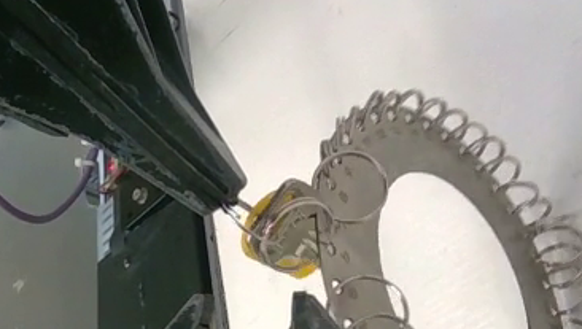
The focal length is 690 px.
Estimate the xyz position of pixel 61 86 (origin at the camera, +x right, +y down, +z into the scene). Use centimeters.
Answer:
(-4.5, -1.5, 13.5)

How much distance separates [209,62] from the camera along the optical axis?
0.561 metres

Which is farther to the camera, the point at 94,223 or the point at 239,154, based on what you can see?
the point at 94,223

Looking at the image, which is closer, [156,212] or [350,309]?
[350,309]

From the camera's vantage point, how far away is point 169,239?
510mm

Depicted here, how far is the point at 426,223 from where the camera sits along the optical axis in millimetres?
349

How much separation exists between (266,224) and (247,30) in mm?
376

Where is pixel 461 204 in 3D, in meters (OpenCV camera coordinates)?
(0.083, 0.020, 0.339)

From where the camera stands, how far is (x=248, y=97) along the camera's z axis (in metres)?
0.504

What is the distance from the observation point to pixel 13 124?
0.864 m

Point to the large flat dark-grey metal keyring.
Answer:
[450,150]

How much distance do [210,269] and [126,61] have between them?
1.116ft

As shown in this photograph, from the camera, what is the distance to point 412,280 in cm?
34.2

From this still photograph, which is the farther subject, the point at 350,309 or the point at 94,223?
the point at 94,223

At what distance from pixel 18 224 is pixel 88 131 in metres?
0.658

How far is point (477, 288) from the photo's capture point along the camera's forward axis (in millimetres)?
315

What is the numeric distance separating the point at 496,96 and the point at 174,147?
0.762 feet

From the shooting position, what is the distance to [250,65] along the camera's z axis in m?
0.516
